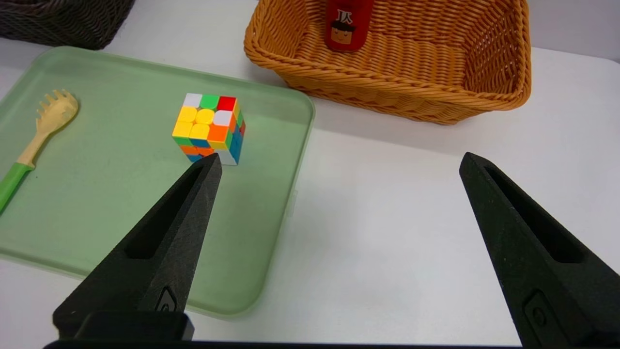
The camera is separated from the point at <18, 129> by 38 centimeters.
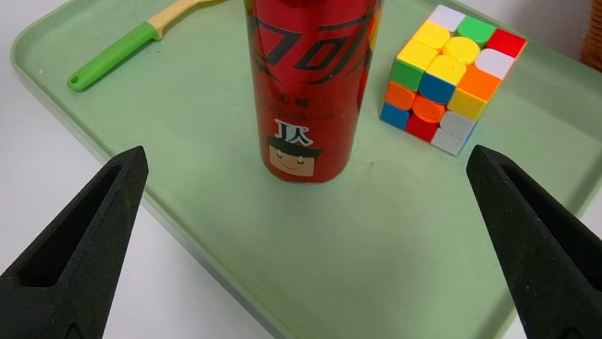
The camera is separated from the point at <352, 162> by 27 centimeters.
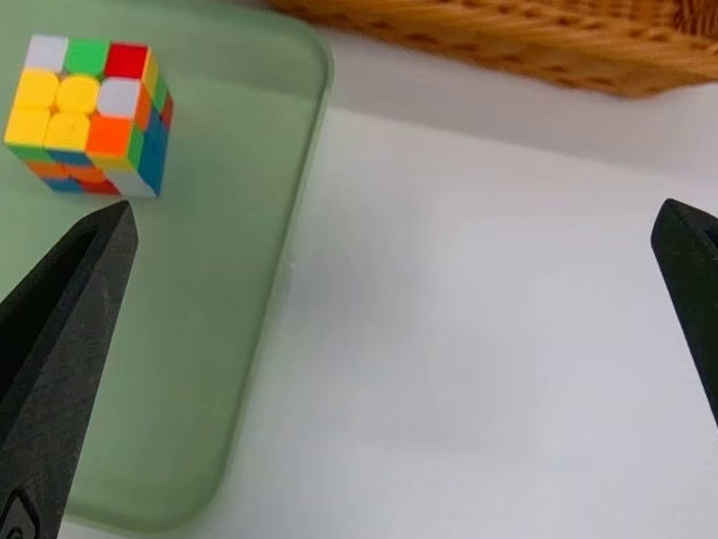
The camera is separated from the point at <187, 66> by 36 centimeters.
